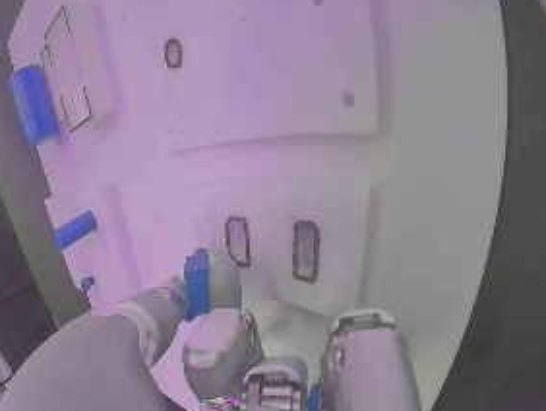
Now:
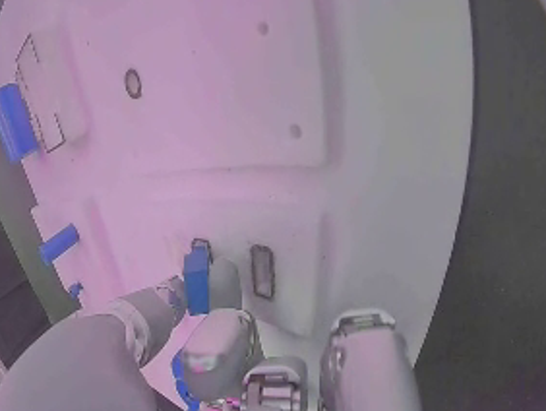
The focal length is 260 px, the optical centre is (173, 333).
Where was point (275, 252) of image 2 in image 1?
[321, 229]
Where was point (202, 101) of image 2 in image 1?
[249, 69]
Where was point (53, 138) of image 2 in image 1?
[78, 114]
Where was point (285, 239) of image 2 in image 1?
[333, 214]
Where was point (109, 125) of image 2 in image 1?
[141, 99]
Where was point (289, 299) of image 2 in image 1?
[332, 281]
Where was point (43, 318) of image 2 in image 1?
[47, 323]
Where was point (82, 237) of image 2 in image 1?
[99, 224]
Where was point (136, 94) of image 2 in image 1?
[176, 63]
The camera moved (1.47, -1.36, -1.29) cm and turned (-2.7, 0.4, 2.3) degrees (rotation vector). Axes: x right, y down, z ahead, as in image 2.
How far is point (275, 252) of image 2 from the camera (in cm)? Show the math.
Same point in image 1: (321, 229)
Lens distortion: too large to triangulate
Depth ≈ 10.9 cm
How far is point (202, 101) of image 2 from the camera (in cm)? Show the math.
Same point in image 1: (249, 69)
Lens distortion: too large to triangulate
Depth ≈ 9.1 cm
